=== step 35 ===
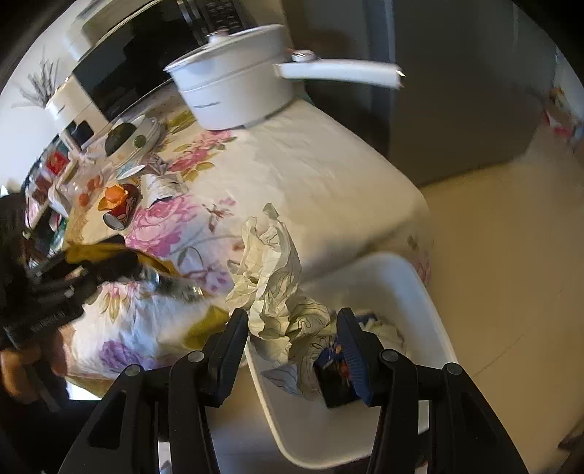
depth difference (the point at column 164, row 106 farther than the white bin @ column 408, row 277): 8.3 inches
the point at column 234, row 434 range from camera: 16.1 inches
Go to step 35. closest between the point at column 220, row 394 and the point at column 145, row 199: The point at column 220, row 394
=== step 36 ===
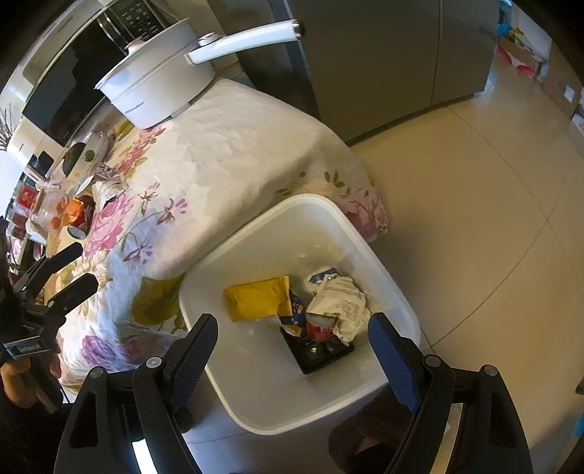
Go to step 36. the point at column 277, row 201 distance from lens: 9.9 inches
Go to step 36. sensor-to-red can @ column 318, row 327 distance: 14.2 inches
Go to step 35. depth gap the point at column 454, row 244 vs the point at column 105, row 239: 12.7 inches
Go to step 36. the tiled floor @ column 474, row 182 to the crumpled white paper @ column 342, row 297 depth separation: 4.0 inches
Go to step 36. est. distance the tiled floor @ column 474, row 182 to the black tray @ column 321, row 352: 23.4 inches
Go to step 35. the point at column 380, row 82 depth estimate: 9.3 inches
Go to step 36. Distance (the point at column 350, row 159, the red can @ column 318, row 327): 10.3 inches
